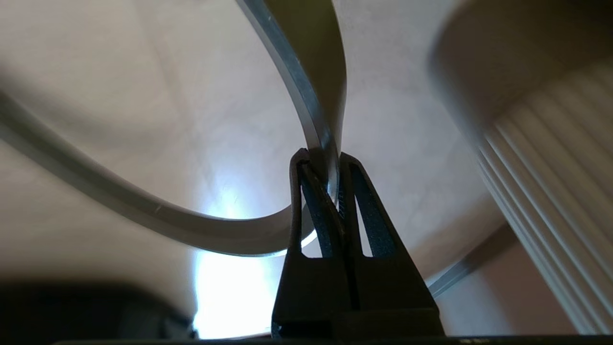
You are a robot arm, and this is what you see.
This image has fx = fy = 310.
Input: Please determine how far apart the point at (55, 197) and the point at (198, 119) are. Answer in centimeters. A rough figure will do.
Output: Roughly 17 centimetres
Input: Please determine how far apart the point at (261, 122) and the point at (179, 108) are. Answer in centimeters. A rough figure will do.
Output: Roughly 7 centimetres
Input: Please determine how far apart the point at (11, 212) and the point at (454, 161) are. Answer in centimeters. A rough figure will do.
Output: Roughly 48 centimetres
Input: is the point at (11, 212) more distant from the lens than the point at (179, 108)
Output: Yes
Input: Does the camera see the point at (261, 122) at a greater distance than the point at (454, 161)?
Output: No
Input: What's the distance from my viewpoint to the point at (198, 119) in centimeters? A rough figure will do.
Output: Roughly 25 centimetres
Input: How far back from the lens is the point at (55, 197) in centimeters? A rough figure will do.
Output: Roughly 29 centimetres
